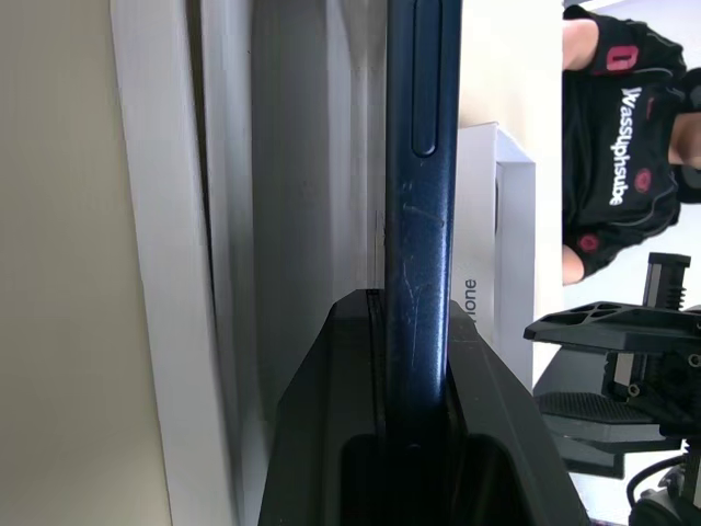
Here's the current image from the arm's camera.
**Question:** What distance is point (82,21) from the camera at? Report lengths in inches.
**Answer:** ~3.3 inches.

**Question:** How far does point (414,100) lie from the point of view of this shot? Report lengths in inches.
**Answer:** ~2.4 inches.

**Question:** Checking: how far is point (386,229) from my camera right now? Report lengths in inches.
**Answer:** ~2.5 inches.

**Question:** Any idea how far point (386,229) is from point (108,42)? Report lengths in inches.
**Answer:** ~2.9 inches.

